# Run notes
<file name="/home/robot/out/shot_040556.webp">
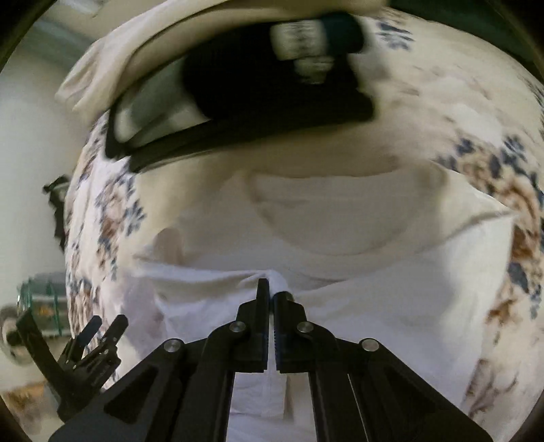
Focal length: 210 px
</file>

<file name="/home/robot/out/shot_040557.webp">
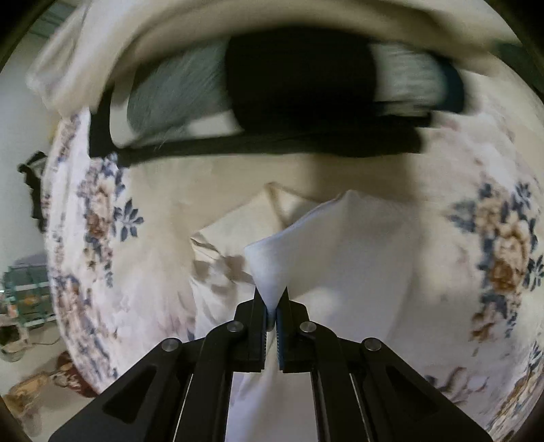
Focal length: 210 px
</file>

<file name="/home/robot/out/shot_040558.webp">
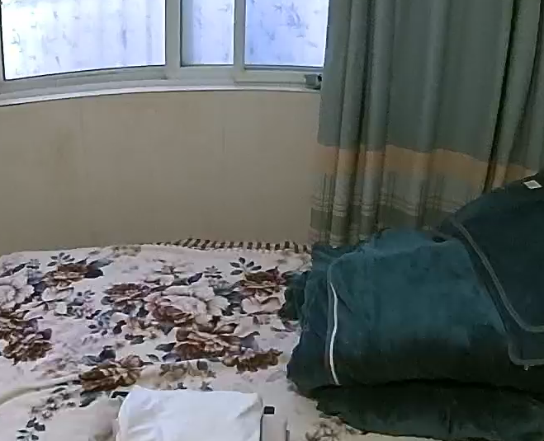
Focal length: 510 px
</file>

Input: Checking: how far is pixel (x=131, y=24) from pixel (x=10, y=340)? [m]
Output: 1.249
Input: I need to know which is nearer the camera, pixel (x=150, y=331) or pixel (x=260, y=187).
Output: pixel (x=150, y=331)
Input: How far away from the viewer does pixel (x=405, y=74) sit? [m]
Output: 1.571
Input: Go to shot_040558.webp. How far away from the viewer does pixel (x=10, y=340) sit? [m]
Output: 1.164
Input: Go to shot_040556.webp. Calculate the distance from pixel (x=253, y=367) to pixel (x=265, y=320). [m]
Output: 0.022
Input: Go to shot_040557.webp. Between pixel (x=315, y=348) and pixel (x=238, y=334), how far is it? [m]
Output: 0.028
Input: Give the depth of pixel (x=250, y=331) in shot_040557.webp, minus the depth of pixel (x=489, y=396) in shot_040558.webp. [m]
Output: -0.797
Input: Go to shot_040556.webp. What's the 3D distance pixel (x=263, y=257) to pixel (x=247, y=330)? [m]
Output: 0.069
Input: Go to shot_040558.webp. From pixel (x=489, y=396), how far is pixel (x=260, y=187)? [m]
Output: 1.129
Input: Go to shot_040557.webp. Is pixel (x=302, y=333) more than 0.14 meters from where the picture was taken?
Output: no
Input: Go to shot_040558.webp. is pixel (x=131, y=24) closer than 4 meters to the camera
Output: yes
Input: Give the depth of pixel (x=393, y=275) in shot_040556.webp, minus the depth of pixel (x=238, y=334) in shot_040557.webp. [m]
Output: 0.036
